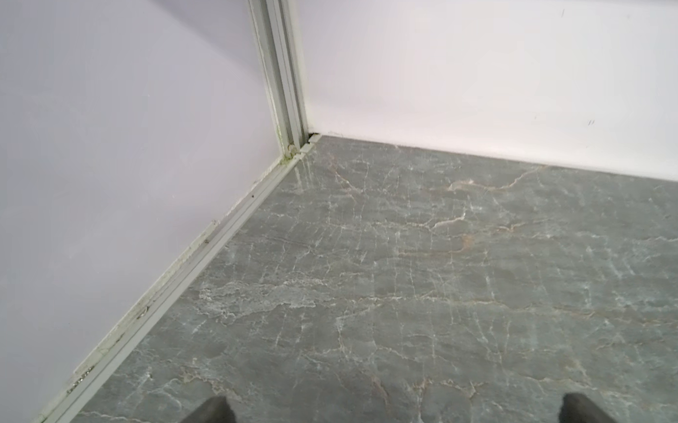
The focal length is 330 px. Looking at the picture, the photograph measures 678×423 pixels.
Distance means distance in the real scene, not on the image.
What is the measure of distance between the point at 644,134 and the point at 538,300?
0.916 ft

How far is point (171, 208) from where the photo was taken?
33.3 cm

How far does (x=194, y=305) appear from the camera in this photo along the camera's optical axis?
28.4cm

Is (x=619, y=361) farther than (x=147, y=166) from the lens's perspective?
No

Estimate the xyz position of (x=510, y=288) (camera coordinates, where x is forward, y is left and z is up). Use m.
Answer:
(0.252, -0.142, -0.060)

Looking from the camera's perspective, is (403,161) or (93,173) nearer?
(93,173)

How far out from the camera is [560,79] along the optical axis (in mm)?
358

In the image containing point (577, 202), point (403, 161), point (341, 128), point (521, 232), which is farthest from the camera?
point (341, 128)

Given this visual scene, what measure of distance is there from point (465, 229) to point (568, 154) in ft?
0.673

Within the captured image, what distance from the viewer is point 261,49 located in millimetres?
436

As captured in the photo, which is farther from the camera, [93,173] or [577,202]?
[577,202]

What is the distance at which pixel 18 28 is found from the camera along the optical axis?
0.232 m

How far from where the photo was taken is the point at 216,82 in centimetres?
37.6

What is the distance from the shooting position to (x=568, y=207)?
1.036 feet

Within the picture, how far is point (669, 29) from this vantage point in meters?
0.298

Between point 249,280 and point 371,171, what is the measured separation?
0.191 metres

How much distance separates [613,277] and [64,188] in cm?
42.0

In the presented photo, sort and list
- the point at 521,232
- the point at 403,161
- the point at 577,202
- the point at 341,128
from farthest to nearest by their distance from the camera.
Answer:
the point at 341,128, the point at 403,161, the point at 577,202, the point at 521,232

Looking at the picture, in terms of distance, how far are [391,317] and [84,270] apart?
0.746ft

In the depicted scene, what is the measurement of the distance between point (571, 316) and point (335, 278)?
0.190 meters

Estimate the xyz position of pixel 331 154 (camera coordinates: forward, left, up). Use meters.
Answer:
(0.448, 0.006, 0.070)

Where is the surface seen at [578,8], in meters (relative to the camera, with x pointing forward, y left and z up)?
(0.323, -0.253, 0.201)

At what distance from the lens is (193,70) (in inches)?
13.80
